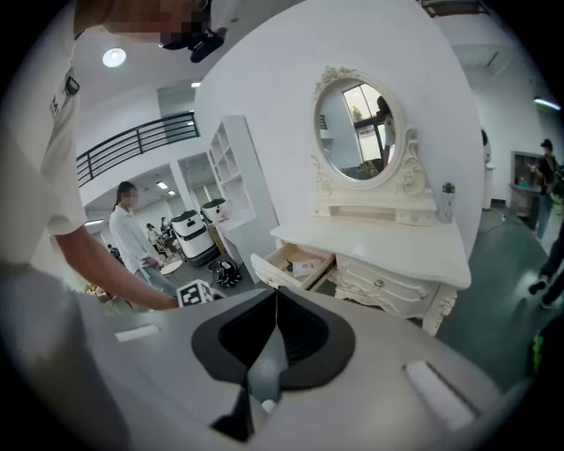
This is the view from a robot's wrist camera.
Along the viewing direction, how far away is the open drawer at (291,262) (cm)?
75 centimeters
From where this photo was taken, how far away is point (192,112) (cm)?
252 centimeters
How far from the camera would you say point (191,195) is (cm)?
296 centimeters
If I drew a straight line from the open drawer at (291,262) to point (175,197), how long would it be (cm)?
375 centimeters
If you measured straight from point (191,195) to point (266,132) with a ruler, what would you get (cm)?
278 centimeters
